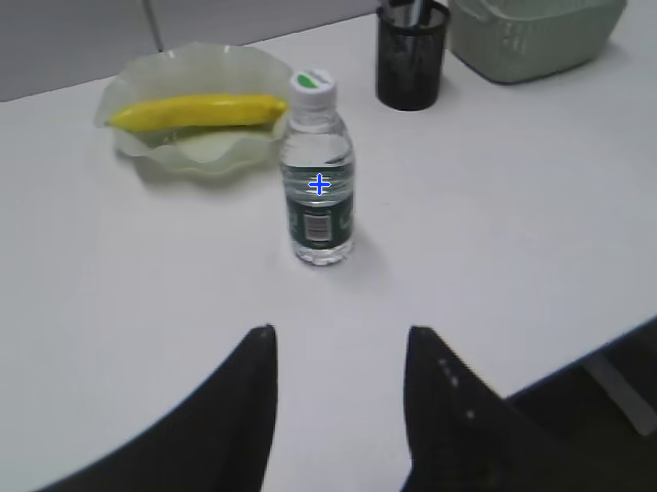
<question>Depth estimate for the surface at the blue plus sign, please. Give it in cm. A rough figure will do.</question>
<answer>38 cm</answer>
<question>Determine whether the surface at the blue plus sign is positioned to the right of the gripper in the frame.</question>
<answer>no</answer>
